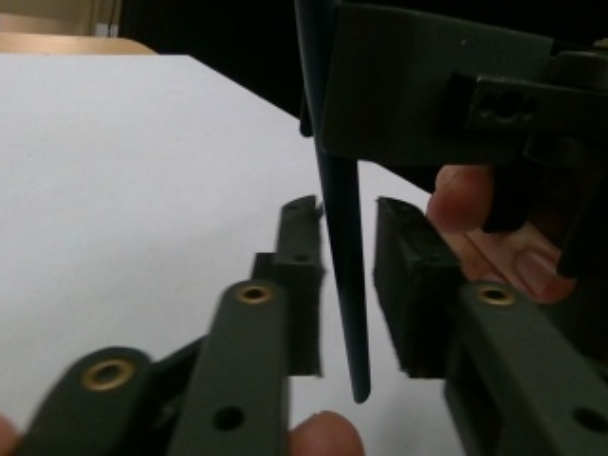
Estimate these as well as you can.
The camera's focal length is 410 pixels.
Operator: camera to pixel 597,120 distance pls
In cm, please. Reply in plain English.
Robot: From the viewpoint of this photo, pixel 597,120 is 7.1 cm away.
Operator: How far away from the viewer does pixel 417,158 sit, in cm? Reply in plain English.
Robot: The camera is separated from pixel 417,158 by 6.8 cm.
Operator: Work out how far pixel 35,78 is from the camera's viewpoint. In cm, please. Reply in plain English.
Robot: Measured from the camera, pixel 35,78 is 34.6 cm away.
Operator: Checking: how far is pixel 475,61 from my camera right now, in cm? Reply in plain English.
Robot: In camera coordinates, pixel 475,61 has a depth of 6.6 cm.
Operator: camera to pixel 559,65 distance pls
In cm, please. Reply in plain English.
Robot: The scene depth at pixel 559,65 is 7.3 cm.
